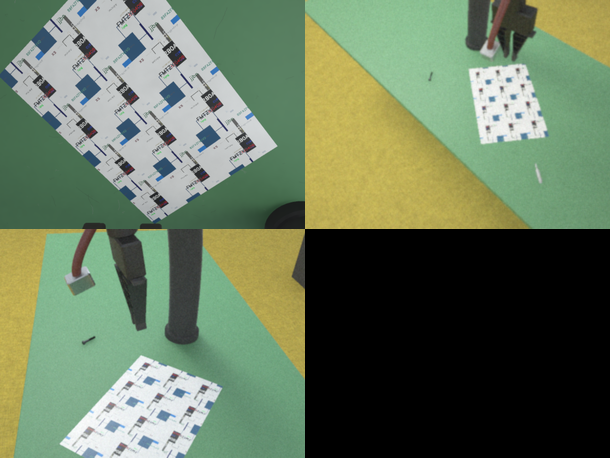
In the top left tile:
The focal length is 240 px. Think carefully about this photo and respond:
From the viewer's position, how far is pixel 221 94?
29.0 cm

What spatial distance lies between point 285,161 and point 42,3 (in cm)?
35.5

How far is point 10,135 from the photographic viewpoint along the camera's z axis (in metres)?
0.324

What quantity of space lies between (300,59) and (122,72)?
20.5cm

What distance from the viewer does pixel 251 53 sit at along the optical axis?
0.272 m

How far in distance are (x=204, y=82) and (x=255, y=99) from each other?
0.065 metres

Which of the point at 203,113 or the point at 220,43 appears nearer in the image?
the point at 220,43

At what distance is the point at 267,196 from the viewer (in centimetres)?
33.8

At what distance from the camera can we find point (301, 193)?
13.15 inches

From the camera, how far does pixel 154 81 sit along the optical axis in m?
0.288

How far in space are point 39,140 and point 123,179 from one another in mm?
127

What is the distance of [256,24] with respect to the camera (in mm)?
262

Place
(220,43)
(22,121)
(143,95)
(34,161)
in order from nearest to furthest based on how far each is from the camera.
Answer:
(220,43) < (143,95) < (22,121) < (34,161)

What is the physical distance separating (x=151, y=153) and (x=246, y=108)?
5.30 inches

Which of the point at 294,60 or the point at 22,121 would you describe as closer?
the point at 294,60

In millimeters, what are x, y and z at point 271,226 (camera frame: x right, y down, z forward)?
(168, 158, 338)

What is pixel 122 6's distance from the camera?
26.1 centimetres

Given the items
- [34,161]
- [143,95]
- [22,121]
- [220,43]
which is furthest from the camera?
[34,161]

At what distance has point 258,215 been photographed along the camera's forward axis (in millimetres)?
351

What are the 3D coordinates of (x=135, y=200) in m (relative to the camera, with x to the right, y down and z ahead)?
(-0.026, 0.126, 0.351)

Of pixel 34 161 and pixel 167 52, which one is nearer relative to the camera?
pixel 167 52

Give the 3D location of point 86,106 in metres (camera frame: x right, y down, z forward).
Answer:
(-0.084, -0.010, 0.304)

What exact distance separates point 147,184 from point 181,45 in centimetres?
19.4
